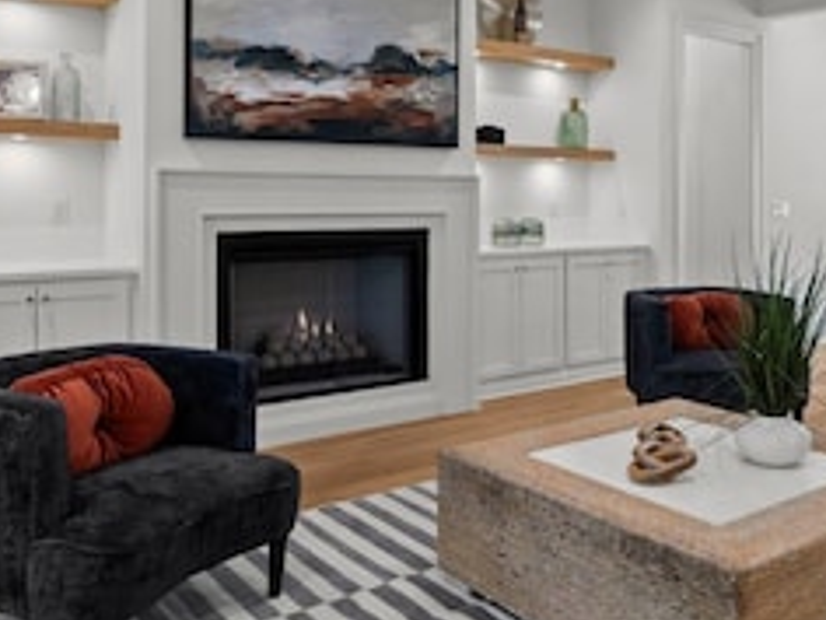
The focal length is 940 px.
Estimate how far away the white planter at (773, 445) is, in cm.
250.8
